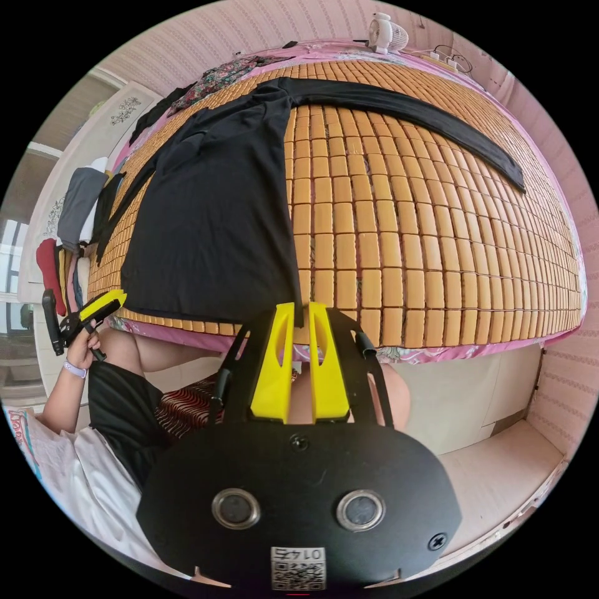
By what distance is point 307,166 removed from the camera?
0.585ft

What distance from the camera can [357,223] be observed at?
0.539ft

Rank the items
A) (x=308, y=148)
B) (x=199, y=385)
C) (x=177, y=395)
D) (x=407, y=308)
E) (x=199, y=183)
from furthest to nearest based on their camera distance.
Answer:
(x=199, y=385) → (x=177, y=395) → (x=199, y=183) → (x=308, y=148) → (x=407, y=308)

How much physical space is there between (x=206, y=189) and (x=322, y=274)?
8.84 inches

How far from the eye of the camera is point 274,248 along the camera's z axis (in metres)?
0.18

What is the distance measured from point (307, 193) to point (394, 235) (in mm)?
107

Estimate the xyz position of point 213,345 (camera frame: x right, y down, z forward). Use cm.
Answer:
(-12.7, 6.0, 23.3)

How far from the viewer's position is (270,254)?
180mm

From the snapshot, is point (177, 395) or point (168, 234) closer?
point (168, 234)

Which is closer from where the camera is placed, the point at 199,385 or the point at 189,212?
the point at 189,212

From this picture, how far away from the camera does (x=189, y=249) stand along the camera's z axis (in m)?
0.21

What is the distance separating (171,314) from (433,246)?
1.136 feet

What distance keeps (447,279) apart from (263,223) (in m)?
0.21

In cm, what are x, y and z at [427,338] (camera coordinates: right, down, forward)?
(12.6, 3.3, 14.3)

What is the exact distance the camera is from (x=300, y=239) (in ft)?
0.58

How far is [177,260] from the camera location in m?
0.22

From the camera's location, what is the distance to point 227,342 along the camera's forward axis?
0.712 ft

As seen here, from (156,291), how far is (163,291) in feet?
0.07

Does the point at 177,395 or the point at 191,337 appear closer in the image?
the point at 191,337

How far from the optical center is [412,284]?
5.85 inches

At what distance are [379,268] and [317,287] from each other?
0.212 ft

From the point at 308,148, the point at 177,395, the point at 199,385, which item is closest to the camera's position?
the point at 308,148

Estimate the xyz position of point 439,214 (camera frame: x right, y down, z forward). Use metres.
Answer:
(0.155, -0.100, 0.140)
